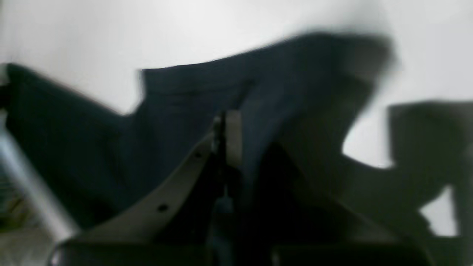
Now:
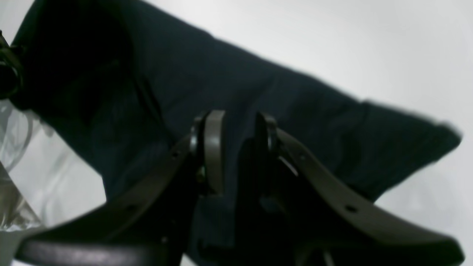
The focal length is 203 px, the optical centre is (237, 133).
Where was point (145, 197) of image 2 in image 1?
on the gripper
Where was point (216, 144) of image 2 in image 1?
moved
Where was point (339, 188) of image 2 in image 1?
on the gripper
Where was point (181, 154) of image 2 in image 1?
on the gripper
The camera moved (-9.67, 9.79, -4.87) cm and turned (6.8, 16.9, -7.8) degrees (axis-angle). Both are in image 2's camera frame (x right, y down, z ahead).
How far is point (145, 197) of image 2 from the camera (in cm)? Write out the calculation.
In image 1: it moves with the camera, so can't triangulate
Depth ≈ 6.1 cm
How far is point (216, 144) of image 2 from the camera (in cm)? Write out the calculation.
In image 1: it moved, so can't triangulate
Depth ≈ 9.2 cm
